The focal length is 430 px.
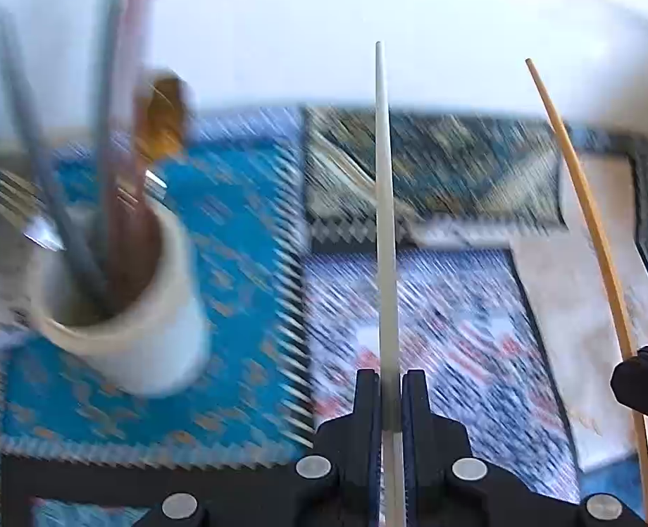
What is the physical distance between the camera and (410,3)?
257 millimetres

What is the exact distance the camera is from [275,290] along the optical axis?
302 mm

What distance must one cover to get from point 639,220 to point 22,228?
0.51 metres

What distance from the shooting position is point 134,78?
0.630 feet

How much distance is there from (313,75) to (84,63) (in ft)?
0.59

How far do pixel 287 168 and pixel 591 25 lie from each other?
0.28m

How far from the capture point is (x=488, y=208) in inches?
14.32

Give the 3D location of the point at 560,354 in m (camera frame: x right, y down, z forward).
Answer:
(0.176, 0.069, 0.285)

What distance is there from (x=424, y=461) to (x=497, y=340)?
239mm

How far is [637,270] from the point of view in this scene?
0.34 metres

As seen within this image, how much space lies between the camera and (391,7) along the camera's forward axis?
260 mm

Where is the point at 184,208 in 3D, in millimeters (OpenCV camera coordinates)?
(-114, -45, 338)

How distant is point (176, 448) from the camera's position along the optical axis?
0.23 metres

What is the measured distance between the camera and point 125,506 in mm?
210

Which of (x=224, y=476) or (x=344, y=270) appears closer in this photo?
(x=224, y=476)

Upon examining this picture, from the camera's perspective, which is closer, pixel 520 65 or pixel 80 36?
pixel 80 36

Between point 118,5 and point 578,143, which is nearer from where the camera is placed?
point 118,5
